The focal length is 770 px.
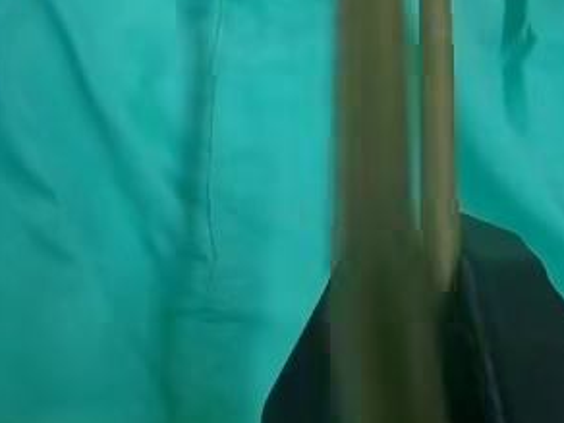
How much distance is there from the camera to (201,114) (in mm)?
182

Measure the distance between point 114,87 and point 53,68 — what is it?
0.56 inches

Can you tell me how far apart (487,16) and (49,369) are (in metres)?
0.150

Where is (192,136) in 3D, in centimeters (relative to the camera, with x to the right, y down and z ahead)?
(-2.0, -1.8, 18.0)

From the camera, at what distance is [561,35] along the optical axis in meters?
0.220

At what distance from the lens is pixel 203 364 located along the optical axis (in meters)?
0.165

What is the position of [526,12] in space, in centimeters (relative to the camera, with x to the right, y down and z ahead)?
(7.4, -6.0, 22.2)

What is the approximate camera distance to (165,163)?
0.176m

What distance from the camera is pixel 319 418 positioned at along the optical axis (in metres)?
0.066

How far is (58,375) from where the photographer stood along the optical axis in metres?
0.161

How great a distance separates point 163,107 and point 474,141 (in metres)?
0.078

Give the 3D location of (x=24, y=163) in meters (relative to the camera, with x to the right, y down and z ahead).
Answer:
(-0.055, -0.011, 0.171)

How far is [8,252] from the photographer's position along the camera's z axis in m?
0.165

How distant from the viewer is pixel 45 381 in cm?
16.1

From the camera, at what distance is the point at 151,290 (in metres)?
0.168

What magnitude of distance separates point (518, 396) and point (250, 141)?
127mm
